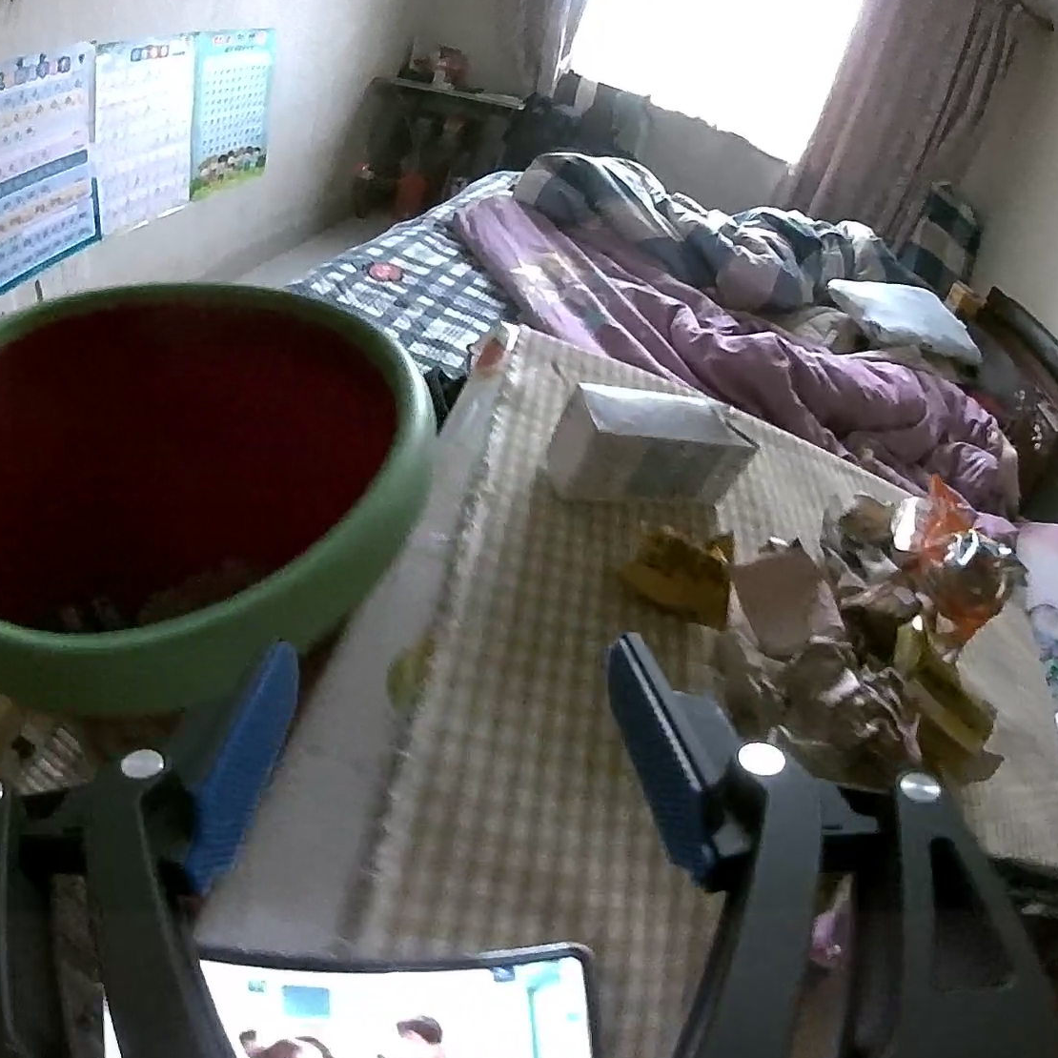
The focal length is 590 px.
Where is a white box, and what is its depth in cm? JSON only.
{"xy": [652, 449], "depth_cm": 26.8}
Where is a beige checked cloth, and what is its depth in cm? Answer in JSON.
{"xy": [534, 830], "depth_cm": 17.7}
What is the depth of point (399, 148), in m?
2.439
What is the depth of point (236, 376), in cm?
29.3
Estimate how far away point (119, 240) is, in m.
1.315
